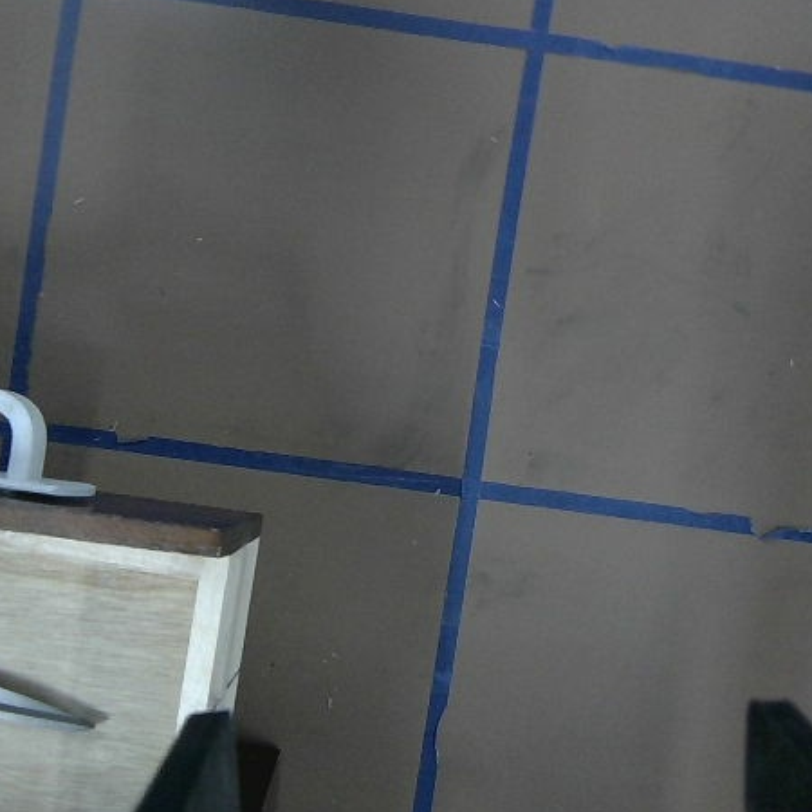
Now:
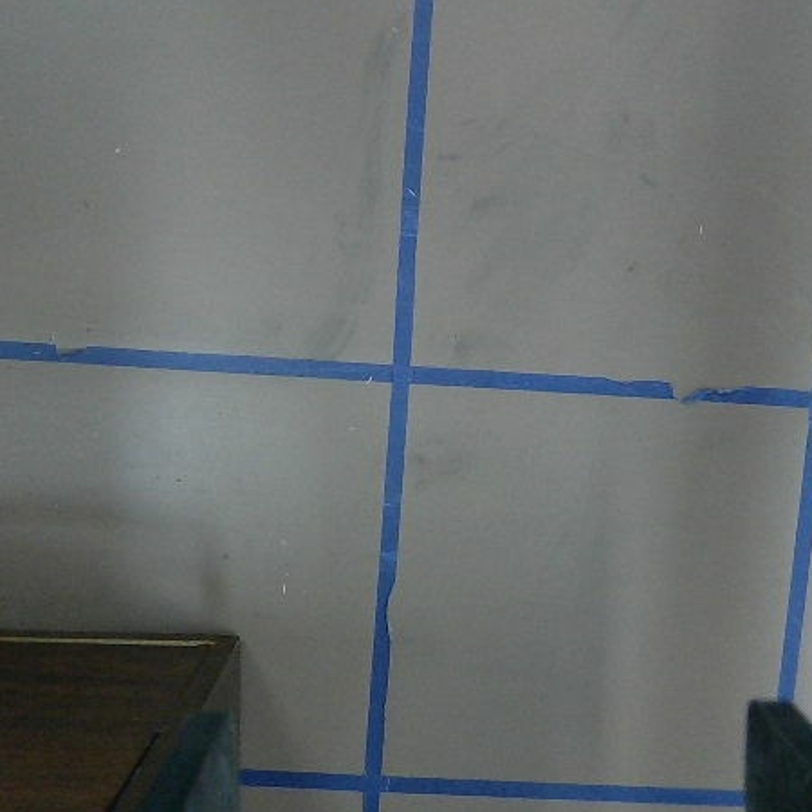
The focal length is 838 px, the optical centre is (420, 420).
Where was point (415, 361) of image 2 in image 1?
[486, 477]
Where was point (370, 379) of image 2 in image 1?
[438, 492]
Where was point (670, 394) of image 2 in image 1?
[749, 529]
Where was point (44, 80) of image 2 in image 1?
[130, 163]
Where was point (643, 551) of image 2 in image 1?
[709, 691]
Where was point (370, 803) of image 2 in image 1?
out of view
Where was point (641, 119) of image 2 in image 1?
[737, 247]
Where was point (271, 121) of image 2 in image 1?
[359, 222]
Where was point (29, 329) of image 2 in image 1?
[91, 415]
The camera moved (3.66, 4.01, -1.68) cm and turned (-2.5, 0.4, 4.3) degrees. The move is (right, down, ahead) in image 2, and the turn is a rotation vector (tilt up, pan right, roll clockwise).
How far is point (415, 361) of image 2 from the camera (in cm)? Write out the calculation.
Match in image 1: (486, 477)
Lens distortion: small
Without the rotation = (486, 477) rotated by (2.5, -0.4, -4.3) degrees = (483, 435)
Disparity in y = 435 - 361 = 74 px
Pixels from centre = 435 - 420 = 15 px
Depth = (focal length * move down - pixels from centre * move ahead) / disparity = (838 * 4.01 - 15 * (-1.68)) / 74 = (3360.38 - (-25.2)) / 74 = 3385.58 / 74 = 45.8 cm
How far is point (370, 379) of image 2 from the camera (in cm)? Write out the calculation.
Match in image 1: (438, 492)
Lens distortion: small
Without the rotation = (438, 492) rotated by (2.5, -0.4, -4.3) degrees = (436, 454)
Disparity in y = 454 - 379 = 75 px
Pixels from centre = 454 - 420 = 34 px
Depth = (focal length * move down - pixels from centre * move ahead) / disparity = (838 * 4.01 - 34 * (-1.68)) / 75 = (3360.38 - (-57.12)) / 75 = 3417.5 / 75 = 45.6 cm
